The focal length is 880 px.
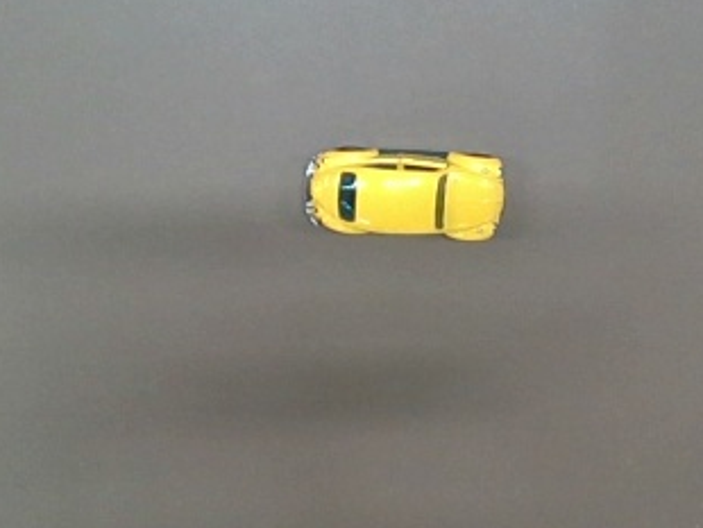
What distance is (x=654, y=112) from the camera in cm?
48.5

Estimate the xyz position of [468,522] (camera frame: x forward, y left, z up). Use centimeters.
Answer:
(55.0, -7.4, -16.4)

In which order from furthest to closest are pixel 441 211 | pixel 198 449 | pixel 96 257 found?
pixel 198 449 → pixel 96 257 → pixel 441 211

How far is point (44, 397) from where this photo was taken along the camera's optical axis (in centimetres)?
52.6

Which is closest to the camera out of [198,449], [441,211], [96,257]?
[441,211]

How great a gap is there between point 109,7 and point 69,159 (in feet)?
0.277

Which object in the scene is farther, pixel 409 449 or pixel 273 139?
pixel 409 449

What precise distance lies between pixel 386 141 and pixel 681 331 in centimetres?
21.1

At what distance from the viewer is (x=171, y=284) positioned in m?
0.509

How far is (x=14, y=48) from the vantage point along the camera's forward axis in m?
0.474

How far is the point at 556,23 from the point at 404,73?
0.086 m

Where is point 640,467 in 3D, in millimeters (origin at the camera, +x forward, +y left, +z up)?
(542, -183, -129)

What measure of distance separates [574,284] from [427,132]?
0.125 metres

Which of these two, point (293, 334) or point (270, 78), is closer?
point (270, 78)

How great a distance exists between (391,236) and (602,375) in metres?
0.155

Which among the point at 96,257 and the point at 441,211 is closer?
the point at 441,211

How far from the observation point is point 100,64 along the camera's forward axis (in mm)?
477

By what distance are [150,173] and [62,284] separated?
8.3 cm

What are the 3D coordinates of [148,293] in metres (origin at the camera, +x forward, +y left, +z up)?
(0.510, 0.116, -0.017)

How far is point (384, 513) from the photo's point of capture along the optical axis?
1.800 feet

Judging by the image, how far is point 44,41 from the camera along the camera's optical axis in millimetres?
473

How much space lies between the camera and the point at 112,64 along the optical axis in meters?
0.477

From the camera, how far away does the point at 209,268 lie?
508mm
